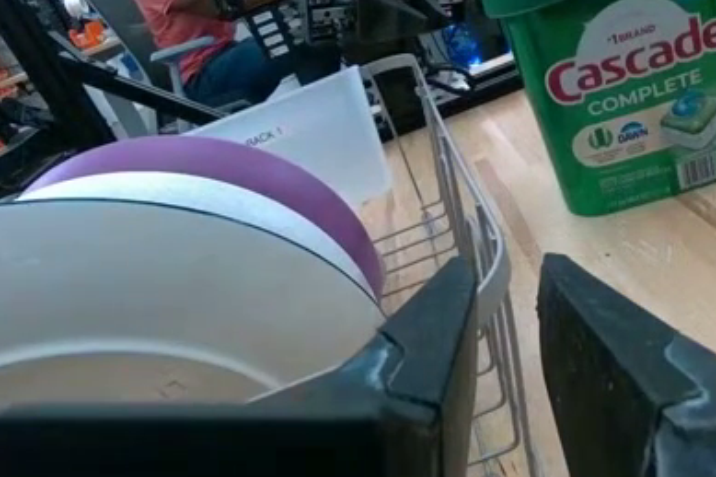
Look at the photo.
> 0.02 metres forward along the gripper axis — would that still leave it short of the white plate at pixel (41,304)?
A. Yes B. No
A.
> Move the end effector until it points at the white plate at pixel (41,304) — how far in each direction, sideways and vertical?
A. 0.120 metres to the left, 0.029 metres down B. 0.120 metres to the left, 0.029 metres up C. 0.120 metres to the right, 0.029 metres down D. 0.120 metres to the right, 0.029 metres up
A.
